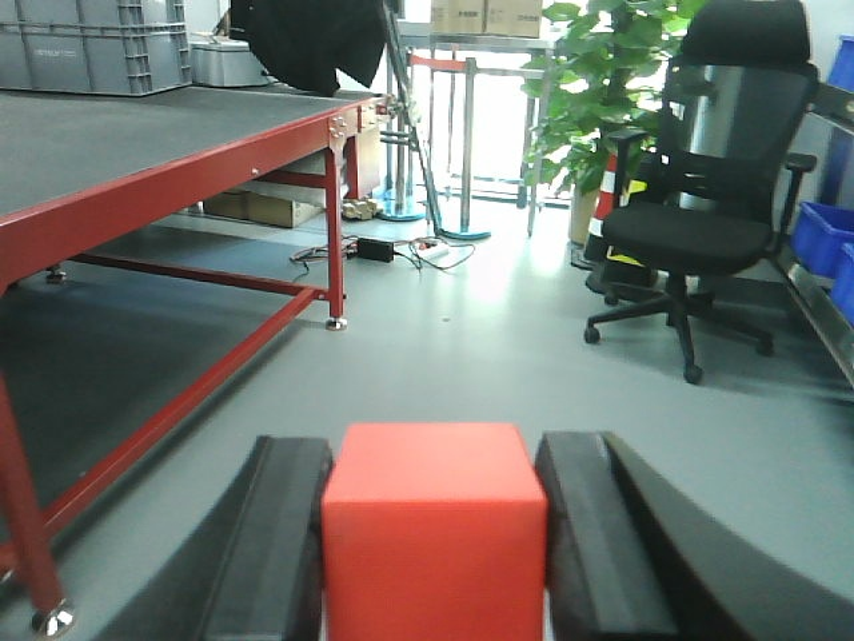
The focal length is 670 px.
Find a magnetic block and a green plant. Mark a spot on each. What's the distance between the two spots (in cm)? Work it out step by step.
Magnetic block: pixel (434, 506), depth ~ 9.0 cm
Green plant: pixel (615, 46), depth ~ 283.0 cm
Difference across the image ~ 137.1 cm
Depth difference = 283.0 - 9.0 = 274.0 cm
Total distance = sqrt(difference across the image**2 + depth difference**2) = sqrt(137.1**2 + 274.0**2) = 306.4 cm
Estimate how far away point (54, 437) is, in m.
1.766
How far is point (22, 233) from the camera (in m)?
1.041
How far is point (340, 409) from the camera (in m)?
1.926
